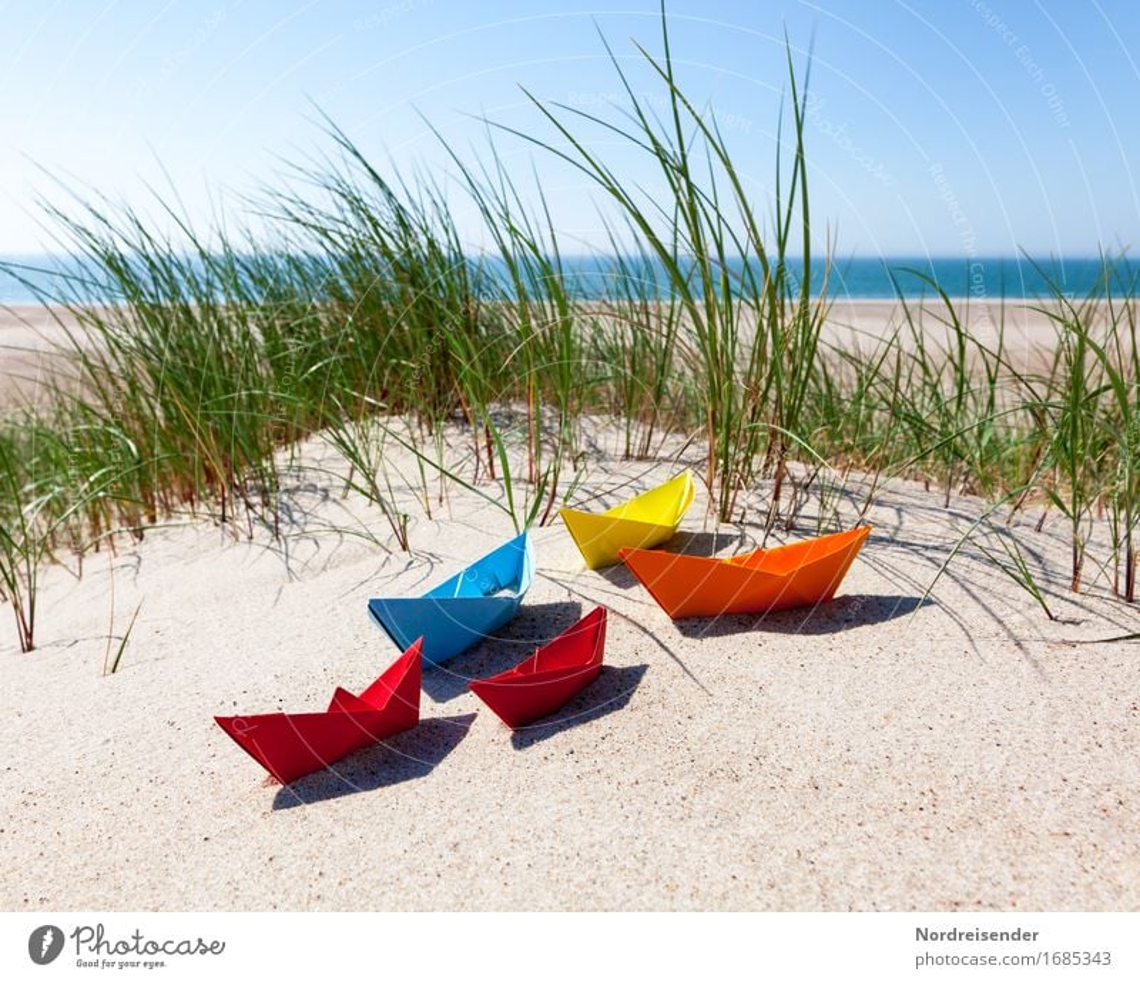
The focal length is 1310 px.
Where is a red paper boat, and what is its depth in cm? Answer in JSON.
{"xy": [334, 724], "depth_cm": 95.9}
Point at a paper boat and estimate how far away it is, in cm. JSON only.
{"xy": [747, 577], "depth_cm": 107.7}
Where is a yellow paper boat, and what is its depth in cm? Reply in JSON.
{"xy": [630, 522], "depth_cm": 120.1}
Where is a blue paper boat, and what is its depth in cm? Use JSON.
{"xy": [460, 603], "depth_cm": 106.4}
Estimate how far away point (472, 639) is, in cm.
110.0
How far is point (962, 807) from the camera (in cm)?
89.1
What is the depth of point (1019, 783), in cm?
90.7
